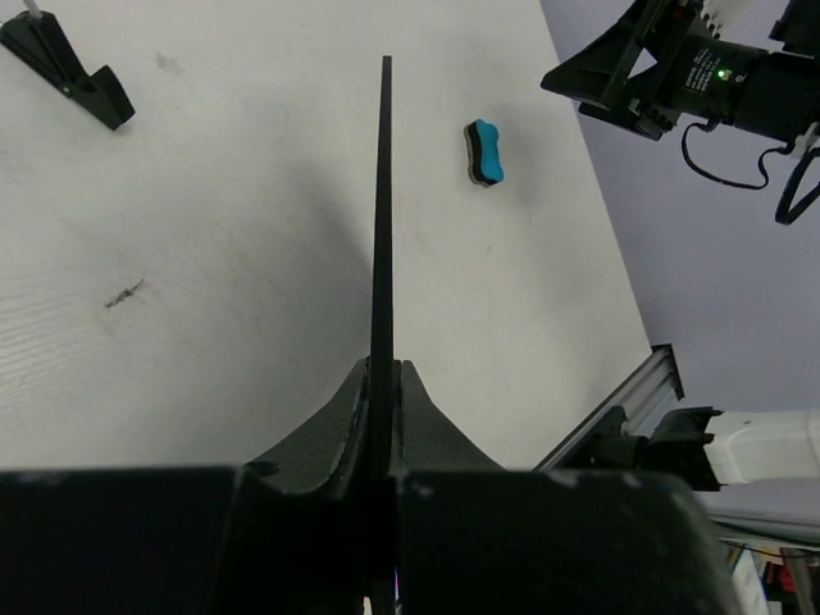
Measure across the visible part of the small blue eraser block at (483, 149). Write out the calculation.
Physical span ≈ 7.5 cm
Opposite edges: (480, 119), (488, 186)
Span in pixels = √((488 − 480)² + (186 − 119)²) = 67 px
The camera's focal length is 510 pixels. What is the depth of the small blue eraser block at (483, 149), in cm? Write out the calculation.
Depth = focal length × physical span / span in pixels = 510 × 7.5 / 67 = 57.1 cm
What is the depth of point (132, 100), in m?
0.33
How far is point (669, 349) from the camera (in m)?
0.84
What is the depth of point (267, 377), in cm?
36.0
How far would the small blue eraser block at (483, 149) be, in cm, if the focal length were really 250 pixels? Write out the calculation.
Depth = focal length × physical span / span in pixels = 250 × 7.5 / 67 = 28.0 cm
